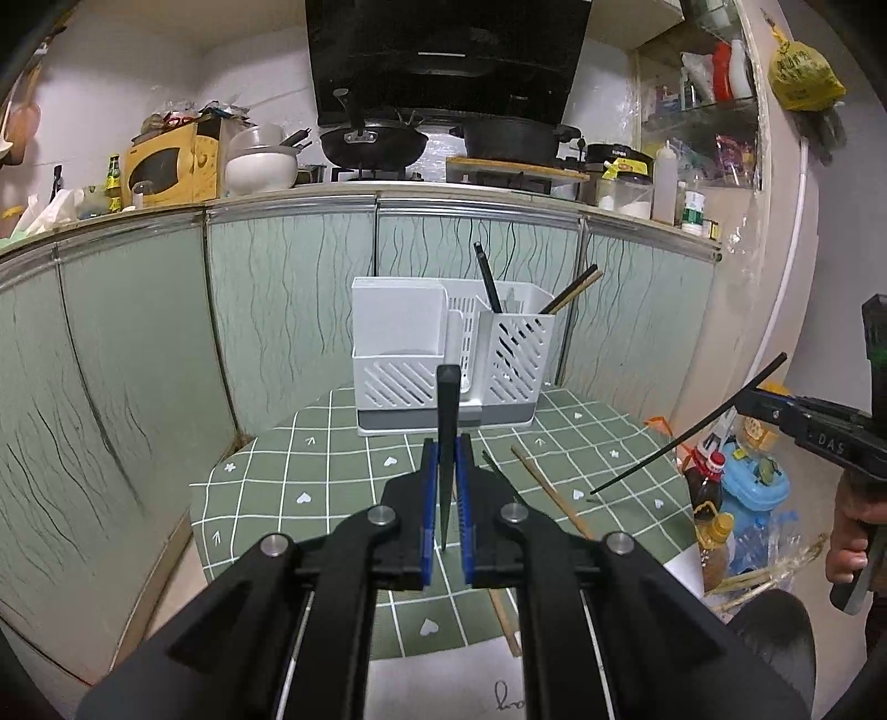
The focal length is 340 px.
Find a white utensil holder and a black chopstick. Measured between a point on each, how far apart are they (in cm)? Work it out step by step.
White utensil holder: at (414, 326), depth ≈ 38.7 cm
Black chopstick: at (488, 278), depth ≈ 33.8 cm
Offset across the image ≈ 9.0 cm
Depth offset = 38.7 - 33.8 = 4.9 cm
Straight-line distance = √(offset across the image² + depth offset²) = √(9.0² + 4.9²) = 10.2 cm
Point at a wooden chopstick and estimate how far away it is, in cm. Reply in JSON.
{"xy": [528, 463], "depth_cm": 38.7}
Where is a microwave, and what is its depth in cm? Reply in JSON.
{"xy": [183, 163], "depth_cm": 67.8}
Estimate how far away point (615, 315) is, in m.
0.744
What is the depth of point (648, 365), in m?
0.806
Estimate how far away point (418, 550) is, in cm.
7.1
